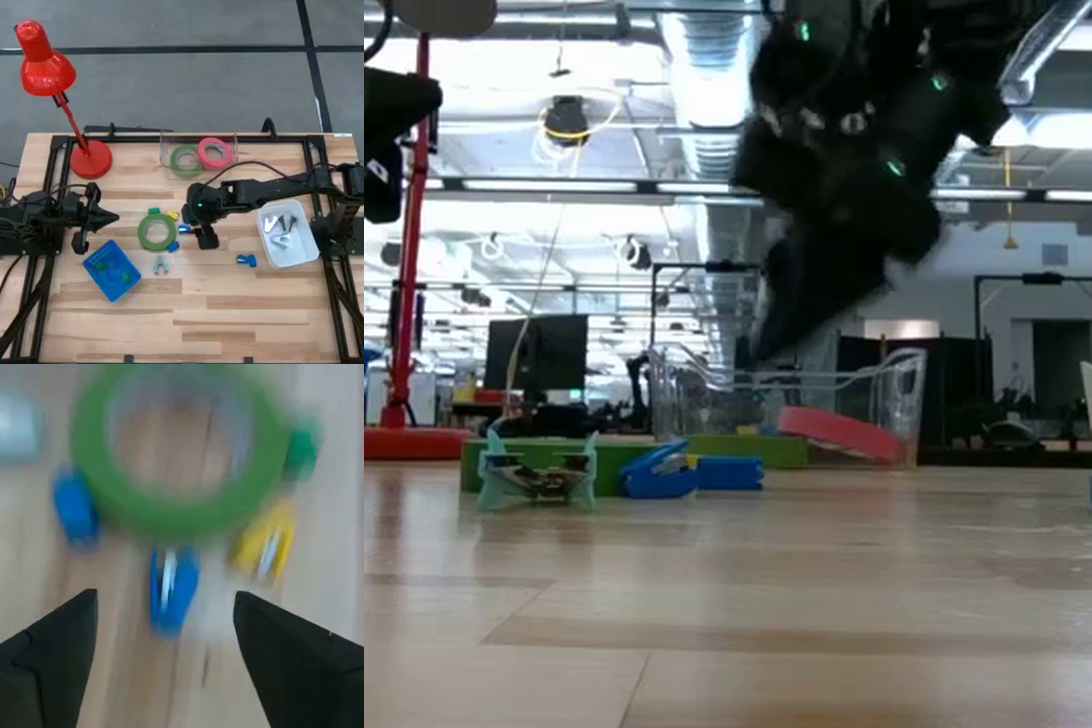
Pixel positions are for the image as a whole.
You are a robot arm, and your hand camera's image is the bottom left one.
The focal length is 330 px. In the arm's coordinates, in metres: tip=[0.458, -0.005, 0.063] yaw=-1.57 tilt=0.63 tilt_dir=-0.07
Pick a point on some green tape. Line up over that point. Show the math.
Green tape: at (178, 449)
Where the gripper would land: (152, 615)
Offset right in the picture ≈ 0.018 m
Offset up in the picture ≈ 0.102 m
Picture right, in the arm's axes = (cos(yaw), sin(yaw)) = (cos(-1.57), sin(-1.57)) = (0.001, -1.000)
Picture up, in the arm's axes = (-sin(yaw), cos(yaw)) = (1.000, 0.001)
Move = offset right · picture right + offset up · picture up = 0.018 · (0.001, -1.000) + 0.102 · (1.000, 0.001) = (0.102, -0.018) m
Target = tip + move = (0.458, -0.005) + (0.102, -0.018) = (0.560, -0.023) m
Distance to move = √(0.102² + (-0.018)²) = 0.104 m
Lined up already (within 0.02 m)? 0.104 ≥ 0.02, so no
